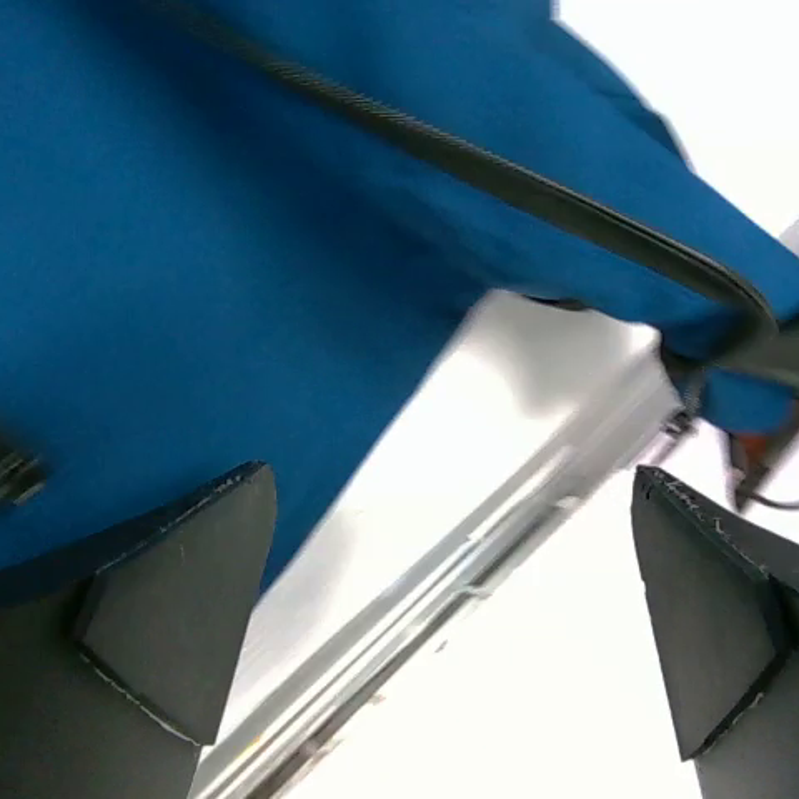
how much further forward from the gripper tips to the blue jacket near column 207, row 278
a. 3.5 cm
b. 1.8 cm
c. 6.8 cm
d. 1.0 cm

c

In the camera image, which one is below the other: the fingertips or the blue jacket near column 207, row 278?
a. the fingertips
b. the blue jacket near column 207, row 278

a

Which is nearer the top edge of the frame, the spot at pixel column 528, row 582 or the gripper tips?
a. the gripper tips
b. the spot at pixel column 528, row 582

a

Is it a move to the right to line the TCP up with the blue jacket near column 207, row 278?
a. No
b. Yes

a

